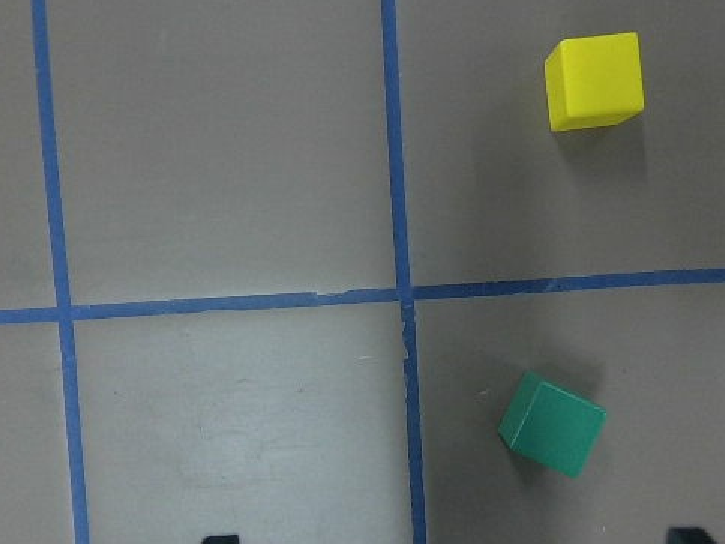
Query: Checking: how far is pixel 482,50 from my camera right now?
Options: 12.4 cm | 24.6 cm | 96.1 cm | 48.6 cm
Result: 48.6 cm
Query: Looking at this photo, what's the depth of pixel 3,313?
Options: 49.6 cm | 106.2 cm
Result: 49.6 cm
Query: How far is pixel 209,444 from me, looking through this camera?
Options: 49.5 cm | 71.9 cm | 34.0 cm
Result: 49.5 cm
Query: What's the z-distance of pixel 688,190 from the camera?
Options: 168.7 cm | 90.4 cm | 48.5 cm
Result: 48.5 cm
Query: Report the depth value at pixel 677,313.
Options: 25.6 cm | 48.6 cm
Result: 48.6 cm
Query: What's the 3D distance pixel 688,190 to pixel 640,302?
Options: 4.1 cm | 1.9 cm | 8.6 cm | 0.9 cm
Result: 8.6 cm
